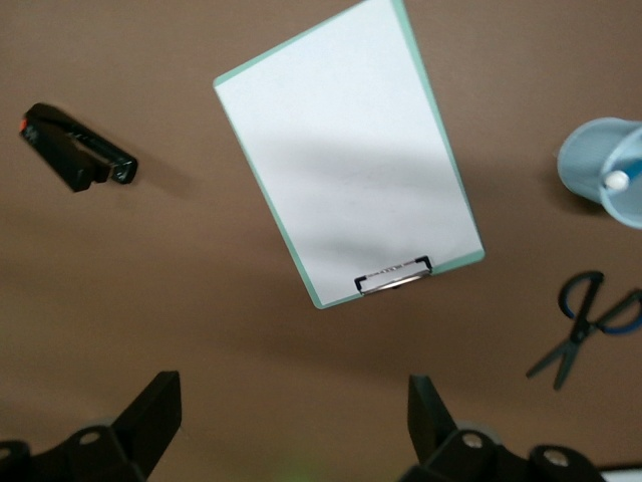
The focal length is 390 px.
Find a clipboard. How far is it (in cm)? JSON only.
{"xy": [346, 151], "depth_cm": 44.5}
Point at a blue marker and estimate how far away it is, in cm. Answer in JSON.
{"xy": [617, 181], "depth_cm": 30.4}
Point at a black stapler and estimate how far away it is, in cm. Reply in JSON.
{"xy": [79, 151], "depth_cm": 44.0}
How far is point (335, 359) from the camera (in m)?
0.54
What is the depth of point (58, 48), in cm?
46.3
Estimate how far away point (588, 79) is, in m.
0.39
